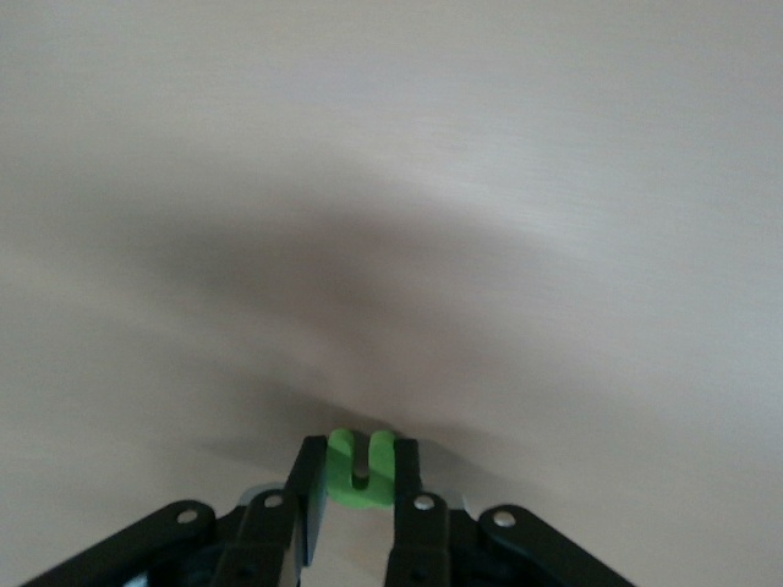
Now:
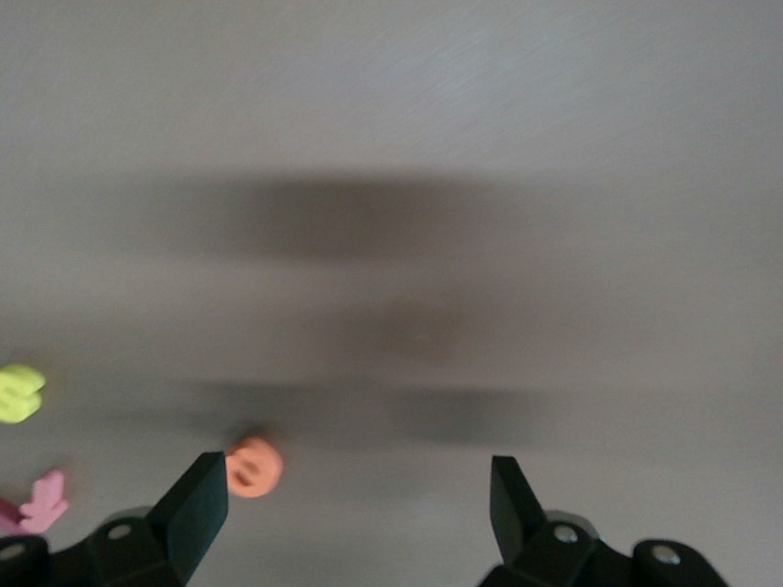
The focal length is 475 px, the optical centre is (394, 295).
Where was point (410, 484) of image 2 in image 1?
out of view
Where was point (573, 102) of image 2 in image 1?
[644, 392]
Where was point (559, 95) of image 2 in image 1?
[634, 381]
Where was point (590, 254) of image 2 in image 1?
[603, 541]
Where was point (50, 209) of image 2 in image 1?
[35, 268]
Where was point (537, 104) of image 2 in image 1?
[610, 380]
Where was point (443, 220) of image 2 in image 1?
[470, 453]
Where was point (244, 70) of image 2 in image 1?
[327, 224]
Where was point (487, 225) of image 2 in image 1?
[513, 475]
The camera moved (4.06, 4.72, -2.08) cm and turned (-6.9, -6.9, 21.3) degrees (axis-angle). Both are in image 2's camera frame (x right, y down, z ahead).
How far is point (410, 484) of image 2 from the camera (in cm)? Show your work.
Same point in image 1: out of view, so can't triangulate
Depth ≈ 21.8 cm
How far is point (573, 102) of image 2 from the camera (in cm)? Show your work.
Same point in image 1: (644, 392)
Lens distortion: small
Without the rotation = (644, 392) rotated by (6.9, 6.9, -21.3) degrees = (729, 225)
Disparity in x = 729 - 573 = 156 px
Pixels from centre = 729 - 394 = 335 px
Depth = (focal length * move right - pixels from centre * move ahead) / disparity = (475 * 4.06 - 335 * (-2.08)) / 156 = (1928.5 - (-696.8)) / 156 = 2625.3 / 156 = 16.8 cm
